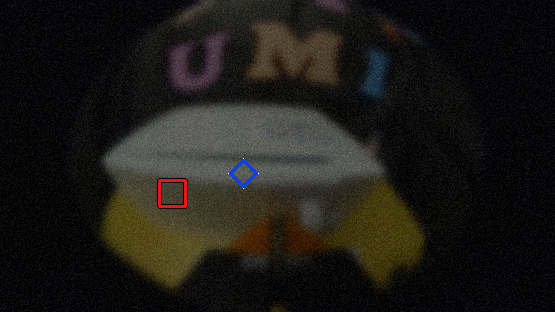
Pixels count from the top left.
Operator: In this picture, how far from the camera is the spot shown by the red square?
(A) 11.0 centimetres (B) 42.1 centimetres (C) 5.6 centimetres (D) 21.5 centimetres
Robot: A
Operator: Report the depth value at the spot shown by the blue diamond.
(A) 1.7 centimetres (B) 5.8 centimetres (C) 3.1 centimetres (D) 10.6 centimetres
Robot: D
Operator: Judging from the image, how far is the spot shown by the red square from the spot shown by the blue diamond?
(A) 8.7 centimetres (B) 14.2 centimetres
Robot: A
